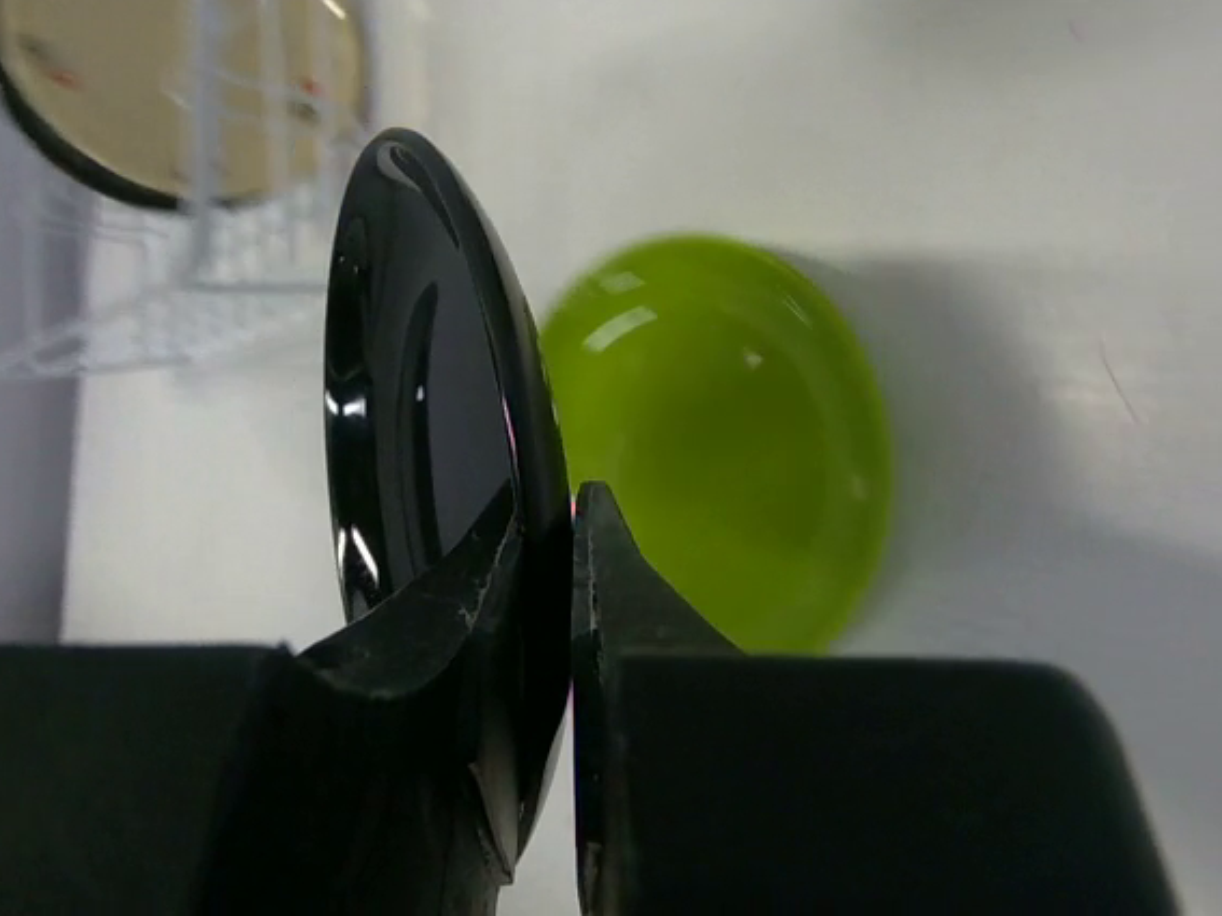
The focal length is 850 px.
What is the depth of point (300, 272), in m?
0.467
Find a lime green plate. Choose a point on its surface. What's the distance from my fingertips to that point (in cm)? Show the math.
Where the fingertips would meet: pixel (557, 501), depth ≈ 14.9 cm
Lime green plate: pixel (712, 382), depth ≈ 27.6 cm
Forward = object depth - fingertip depth = 27.6 - 14.9 = 12.7 cm
Right of the fingertips ≈ 4.6 cm
Down from the fingertips ≈ -2.2 cm
Total distance = √(forward² + right² + down²) = √(12.7² + 4.6² + (-2.2)²) = 13.7 cm
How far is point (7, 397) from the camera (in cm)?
67.6
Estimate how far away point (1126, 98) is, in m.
0.209
